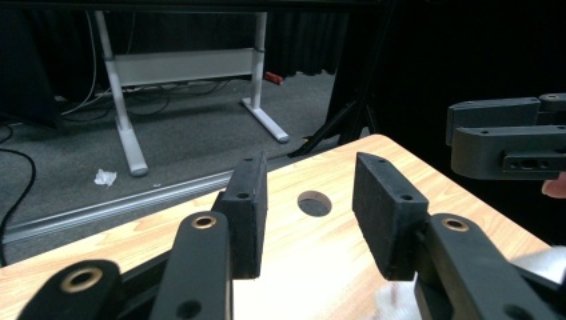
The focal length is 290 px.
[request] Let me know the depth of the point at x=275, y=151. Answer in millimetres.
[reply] It's about 1539 mm away.
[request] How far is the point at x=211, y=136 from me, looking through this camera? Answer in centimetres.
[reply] Approximately 156.4 cm.
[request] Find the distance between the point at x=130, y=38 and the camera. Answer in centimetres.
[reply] Approximately 151.1 cm.
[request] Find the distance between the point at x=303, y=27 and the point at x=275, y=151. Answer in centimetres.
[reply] Close to 115.7 cm.
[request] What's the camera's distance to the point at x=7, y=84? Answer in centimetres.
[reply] The point at x=7, y=84 sits about 116.0 cm away.
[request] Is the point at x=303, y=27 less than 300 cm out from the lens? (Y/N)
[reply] Y
